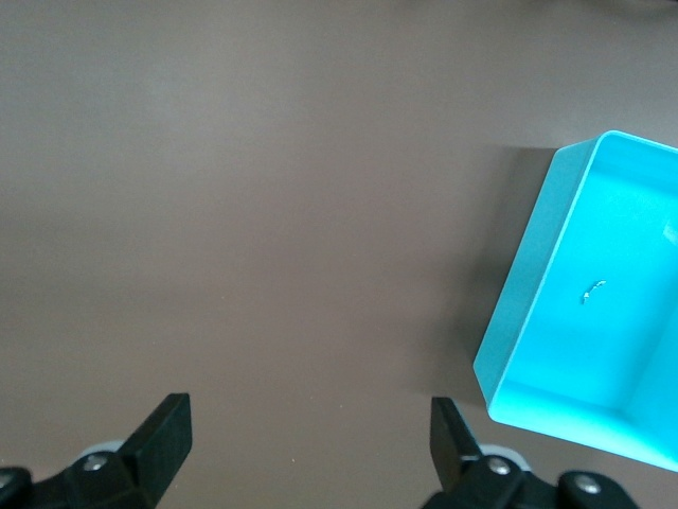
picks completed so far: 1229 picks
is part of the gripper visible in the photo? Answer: yes, its two black fingers show at the bottom edge.
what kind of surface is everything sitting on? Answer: a plain, smooth grey-brown surface
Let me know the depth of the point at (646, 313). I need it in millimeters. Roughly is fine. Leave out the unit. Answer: 525
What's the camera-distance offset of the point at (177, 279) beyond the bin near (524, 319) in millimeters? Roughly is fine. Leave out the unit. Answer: 94
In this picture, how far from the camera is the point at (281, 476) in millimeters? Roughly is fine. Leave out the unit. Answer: 588
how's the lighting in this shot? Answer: fairly dim and soft, with gentle shadows
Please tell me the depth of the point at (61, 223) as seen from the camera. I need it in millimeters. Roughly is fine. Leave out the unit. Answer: 521
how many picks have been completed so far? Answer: 1229 picks have been completed so far.
